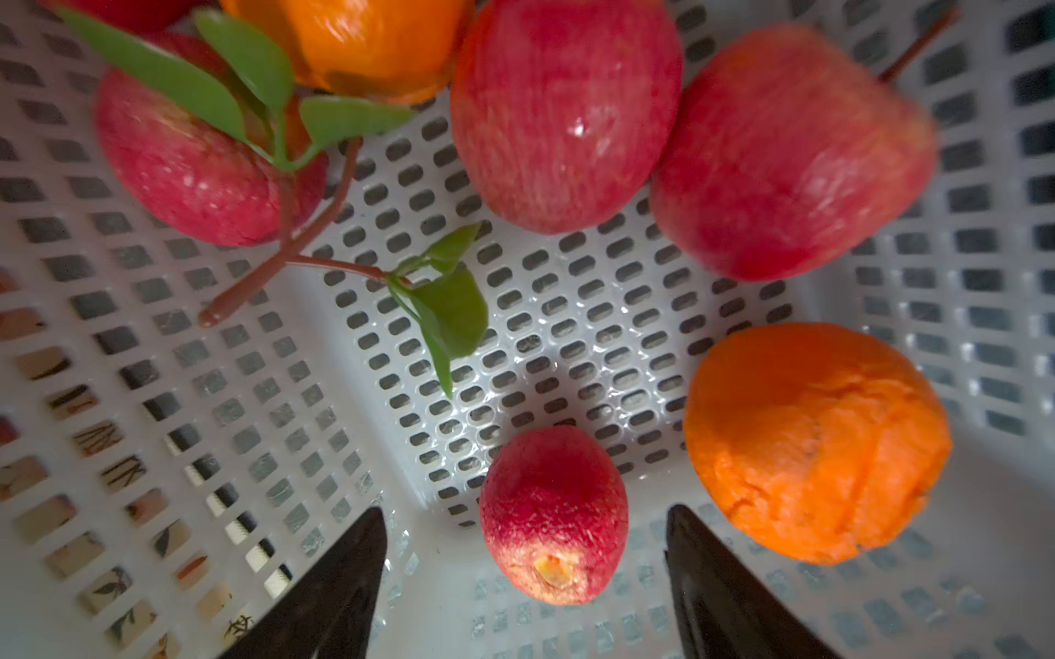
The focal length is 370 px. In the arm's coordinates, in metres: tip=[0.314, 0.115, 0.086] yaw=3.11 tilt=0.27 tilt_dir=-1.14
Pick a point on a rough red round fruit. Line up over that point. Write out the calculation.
Rough red round fruit: at (554, 520)
Spot straight below the gripper: (531, 442)
Error right in the picture ≈ 0.009 m
Error up in the picture ≈ -0.014 m
Picture right, in the arm's axes = (cos(yaw), sin(yaw)) = (cos(3.11), sin(3.11)) = (-1.000, 0.032)
Picture up, in the arm's axes = (-sin(yaw), cos(yaw)) = (-0.032, -1.000)
Move = error right × picture right + error up × picture up = 0.009 × (-1.000, 0.032) + (-0.014) × (-0.032, -1.000) = (-0.009, 0.014) m
Goal = tip + move = (0.314, 0.115) + (-0.009, 0.014) = (0.305, 0.129) m
Length of the move = √((-0.009)² + 0.014²) = 0.017 m
Lined up before moving (within 0.02 m)? 0.017 < 0.02, so yes
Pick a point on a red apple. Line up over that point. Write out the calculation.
Red apple: at (800, 156)
Spot straight below the gripper: (531, 442)
Error right in the picture ≈ 0.057 m
Error up in the picture ≈ 0.084 m
Picture right, in the arm's axes = (cos(yaw), sin(yaw)) = (cos(3.11), sin(3.11)) = (-1.000, 0.032)
Picture up, in the arm's axes = (-sin(yaw), cos(yaw)) = (-0.032, -1.000)
Move = error right × picture right + error up × picture up = 0.057 × (-1.000, 0.032) + 0.084 × (-0.032, -1.000) = (-0.060, -0.082) m
Goal = tip + move = (0.314, 0.115) + (-0.060, -0.082) = (0.254, 0.033) m
Length of the move = √((-0.060)² + (-0.082)²) = 0.102 m
Lined up before moving (within 0.02 m)? 0.102 ≥ 0.02, so no
